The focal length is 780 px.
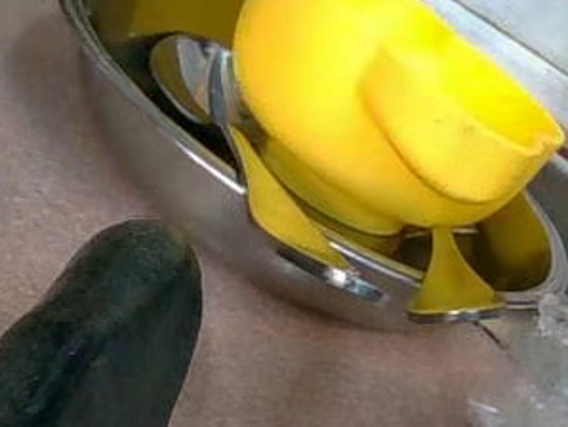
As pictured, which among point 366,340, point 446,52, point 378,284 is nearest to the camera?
point 378,284

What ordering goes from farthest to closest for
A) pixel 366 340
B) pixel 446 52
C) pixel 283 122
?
pixel 446 52 → pixel 283 122 → pixel 366 340

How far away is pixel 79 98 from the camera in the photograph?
0.216 m

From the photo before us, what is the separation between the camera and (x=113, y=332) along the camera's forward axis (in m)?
0.077

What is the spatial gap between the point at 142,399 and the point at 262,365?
0.252ft

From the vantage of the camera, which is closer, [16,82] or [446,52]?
[16,82]

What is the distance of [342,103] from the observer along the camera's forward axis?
19.2 centimetres

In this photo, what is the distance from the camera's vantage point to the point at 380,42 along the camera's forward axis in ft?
0.606

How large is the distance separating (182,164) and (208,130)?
4.9 centimetres

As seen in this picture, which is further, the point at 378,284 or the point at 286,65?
the point at 286,65

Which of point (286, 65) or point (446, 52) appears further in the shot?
point (446, 52)

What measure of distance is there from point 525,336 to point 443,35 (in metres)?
0.160

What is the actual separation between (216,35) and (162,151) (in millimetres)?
117

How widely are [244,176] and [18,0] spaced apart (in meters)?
0.128

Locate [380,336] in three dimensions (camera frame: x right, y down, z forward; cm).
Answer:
(2.4, 3.0, 18.6)

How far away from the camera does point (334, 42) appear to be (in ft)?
0.625

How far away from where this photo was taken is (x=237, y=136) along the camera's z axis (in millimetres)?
197

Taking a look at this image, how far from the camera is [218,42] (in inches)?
10.45

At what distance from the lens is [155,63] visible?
228 mm

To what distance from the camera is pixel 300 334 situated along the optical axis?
6.76 inches

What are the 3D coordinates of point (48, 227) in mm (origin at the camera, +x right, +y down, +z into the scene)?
(-48, 3, 166)

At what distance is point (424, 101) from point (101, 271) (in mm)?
106

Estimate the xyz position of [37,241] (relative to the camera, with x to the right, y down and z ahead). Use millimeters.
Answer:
(-49, 6, 161)
